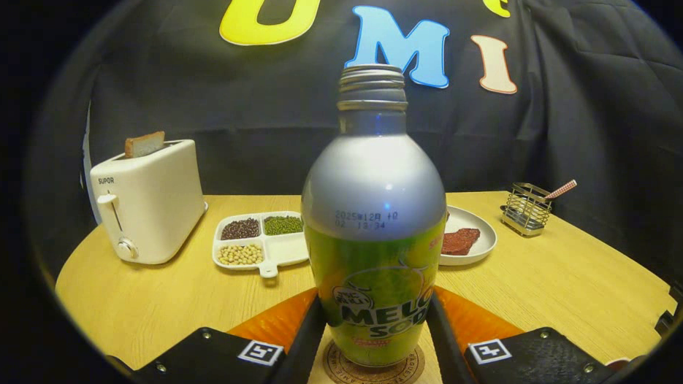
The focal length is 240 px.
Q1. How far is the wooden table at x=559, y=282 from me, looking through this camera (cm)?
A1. Seen from the camera, the wooden table at x=559, y=282 lies at a depth of 21.4 centimetres.

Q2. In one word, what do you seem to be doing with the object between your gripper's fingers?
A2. Grasping

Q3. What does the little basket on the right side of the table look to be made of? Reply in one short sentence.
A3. It looks to be made of metal wire.

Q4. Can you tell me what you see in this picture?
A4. A silver and green bottle stands between orange and black gripper fingers on a light wooden table, with a white toaster holding bread, a divided white tray of beans, a white plate with something dark red on it and a small wire basket behind it, in front of a black cloth with colourful letters.

